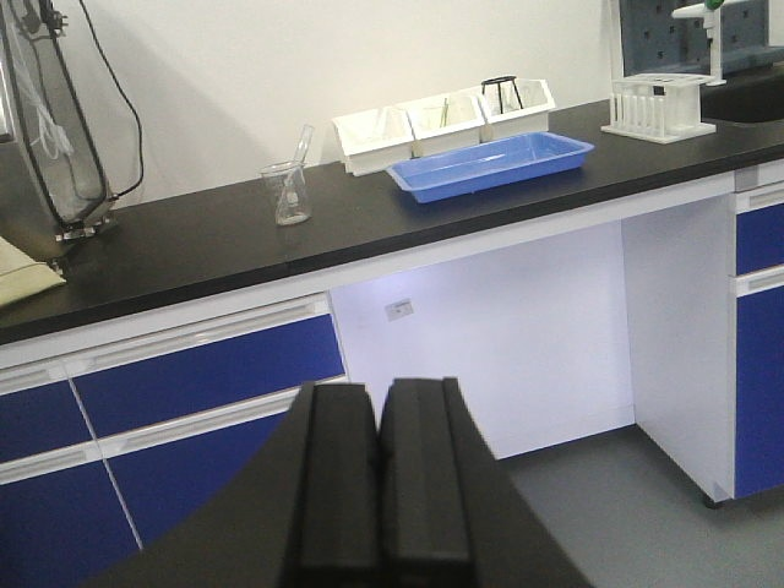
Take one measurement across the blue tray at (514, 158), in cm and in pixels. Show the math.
Actual span ≈ 32.3 cm
Edges: (398, 185), (584, 143)
Span in the image = √((584 - 398)² + (185 - 143)²) = 191 px
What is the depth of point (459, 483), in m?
0.083
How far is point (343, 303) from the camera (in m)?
1.288
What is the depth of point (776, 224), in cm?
96.9
